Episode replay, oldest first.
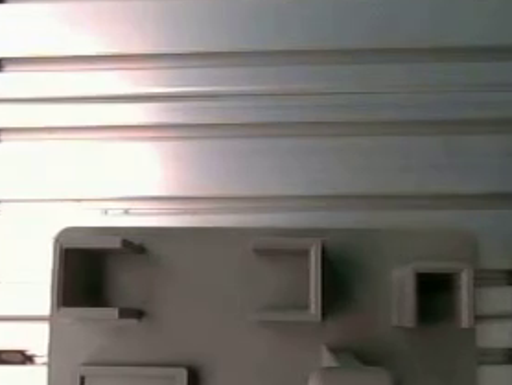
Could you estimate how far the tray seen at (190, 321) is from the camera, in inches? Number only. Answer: 14.7
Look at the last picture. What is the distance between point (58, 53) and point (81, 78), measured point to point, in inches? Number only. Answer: 0.8
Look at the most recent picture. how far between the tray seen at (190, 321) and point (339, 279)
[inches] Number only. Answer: 3.1
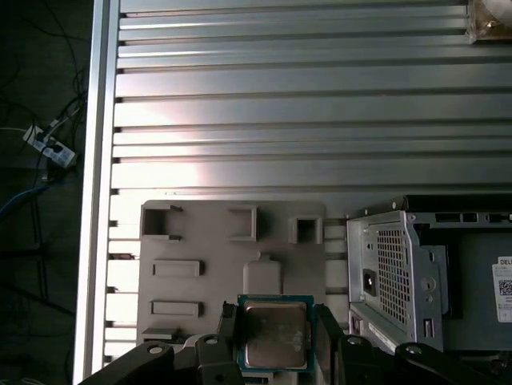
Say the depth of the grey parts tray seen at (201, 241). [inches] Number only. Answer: 14.7
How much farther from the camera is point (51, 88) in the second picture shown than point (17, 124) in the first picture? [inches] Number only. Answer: 35.9
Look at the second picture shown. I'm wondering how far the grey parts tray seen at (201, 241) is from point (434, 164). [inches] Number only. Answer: 11.6
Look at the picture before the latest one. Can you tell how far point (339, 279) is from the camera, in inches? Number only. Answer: 14.6
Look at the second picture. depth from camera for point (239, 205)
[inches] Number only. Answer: 13.4
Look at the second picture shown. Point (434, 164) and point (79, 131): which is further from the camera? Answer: point (79, 131)
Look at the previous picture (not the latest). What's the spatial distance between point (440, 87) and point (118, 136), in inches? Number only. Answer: 6.9
